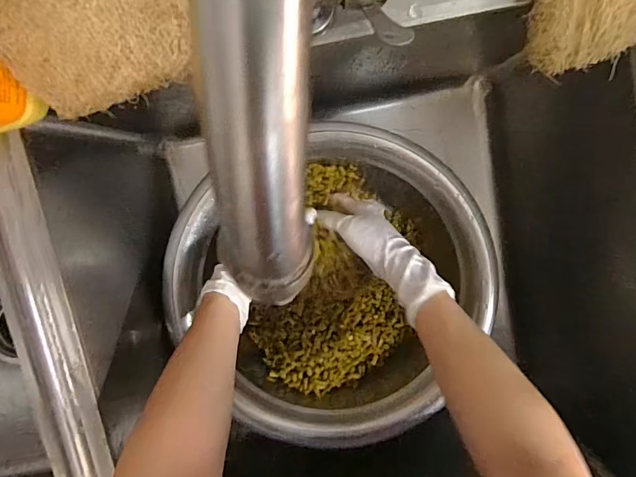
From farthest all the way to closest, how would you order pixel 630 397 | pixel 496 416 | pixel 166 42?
pixel 630 397
pixel 496 416
pixel 166 42

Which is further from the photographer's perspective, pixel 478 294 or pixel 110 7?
pixel 478 294

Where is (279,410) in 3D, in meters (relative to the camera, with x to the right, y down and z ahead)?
(-0.046, 0.204, 0.510)

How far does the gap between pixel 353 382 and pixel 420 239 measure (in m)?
0.208

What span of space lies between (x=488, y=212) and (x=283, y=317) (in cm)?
30.4

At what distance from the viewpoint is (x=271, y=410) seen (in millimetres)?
508

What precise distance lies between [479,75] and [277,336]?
0.424 m

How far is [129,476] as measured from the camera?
0.989 ft

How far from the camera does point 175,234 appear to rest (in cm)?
47.0

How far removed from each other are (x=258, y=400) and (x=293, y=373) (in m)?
0.060

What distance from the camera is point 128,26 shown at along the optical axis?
0.246 meters

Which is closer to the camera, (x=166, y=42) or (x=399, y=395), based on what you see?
(x=166, y=42)

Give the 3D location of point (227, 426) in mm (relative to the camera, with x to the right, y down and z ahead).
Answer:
(-77, 158, 361)

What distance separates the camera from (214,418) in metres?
0.353

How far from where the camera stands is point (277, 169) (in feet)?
0.235

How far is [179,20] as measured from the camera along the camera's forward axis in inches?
10.02

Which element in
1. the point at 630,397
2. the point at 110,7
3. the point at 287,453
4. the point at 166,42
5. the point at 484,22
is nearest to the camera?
the point at 110,7

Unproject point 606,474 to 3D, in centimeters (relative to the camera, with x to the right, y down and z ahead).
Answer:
(28.7, 23.4, 42.5)

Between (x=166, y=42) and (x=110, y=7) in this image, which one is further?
(x=166, y=42)

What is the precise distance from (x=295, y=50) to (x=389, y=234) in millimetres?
395

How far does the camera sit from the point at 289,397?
0.549 metres

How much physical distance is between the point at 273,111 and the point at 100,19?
232mm

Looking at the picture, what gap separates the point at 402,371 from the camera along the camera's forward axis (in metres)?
0.595
